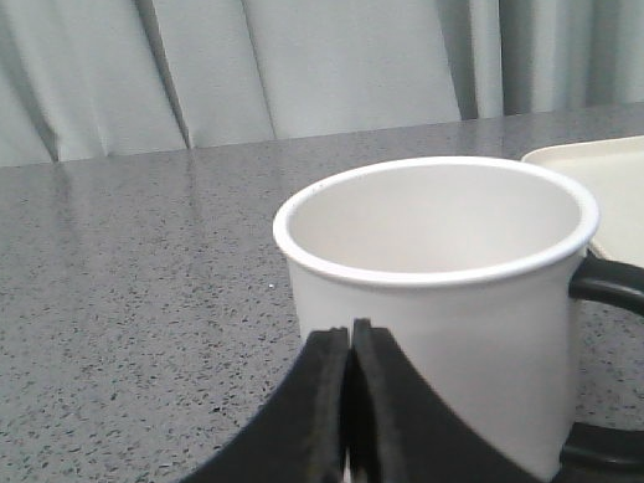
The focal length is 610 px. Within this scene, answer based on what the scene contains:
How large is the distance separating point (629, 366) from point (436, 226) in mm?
93

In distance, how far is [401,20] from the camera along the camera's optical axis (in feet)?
1.854

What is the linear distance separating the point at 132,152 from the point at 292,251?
1.664 feet

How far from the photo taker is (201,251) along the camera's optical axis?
38.6 centimetres

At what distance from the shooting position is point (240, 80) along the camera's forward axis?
59.1 cm

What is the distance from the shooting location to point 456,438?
77 mm

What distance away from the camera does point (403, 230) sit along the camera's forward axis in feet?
0.750

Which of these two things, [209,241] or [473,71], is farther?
[473,71]

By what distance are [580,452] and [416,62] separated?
470mm

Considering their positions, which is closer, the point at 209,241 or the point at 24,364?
the point at 24,364

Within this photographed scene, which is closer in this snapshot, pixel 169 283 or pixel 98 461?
pixel 98 461

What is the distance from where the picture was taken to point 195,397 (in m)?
0.251

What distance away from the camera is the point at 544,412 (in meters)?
0.165

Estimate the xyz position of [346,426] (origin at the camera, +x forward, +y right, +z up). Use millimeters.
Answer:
(107, 4, -32)

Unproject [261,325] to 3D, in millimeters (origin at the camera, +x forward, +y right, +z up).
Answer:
(295, -29, -41)

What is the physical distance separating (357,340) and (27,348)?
247 mm

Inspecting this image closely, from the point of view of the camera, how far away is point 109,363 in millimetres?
284
